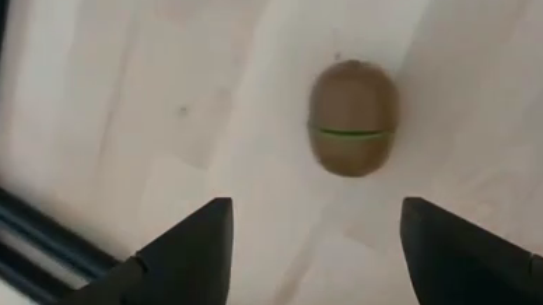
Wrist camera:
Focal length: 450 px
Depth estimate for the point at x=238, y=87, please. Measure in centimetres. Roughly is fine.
~31 cm.
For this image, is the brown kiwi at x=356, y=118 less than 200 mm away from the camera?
No.
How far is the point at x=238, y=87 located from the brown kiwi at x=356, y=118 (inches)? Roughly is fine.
~4 in.
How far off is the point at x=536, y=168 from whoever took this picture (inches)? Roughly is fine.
~10 in.
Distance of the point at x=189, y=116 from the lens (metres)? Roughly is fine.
~0.33 m.
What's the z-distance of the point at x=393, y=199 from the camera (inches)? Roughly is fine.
~11 in.
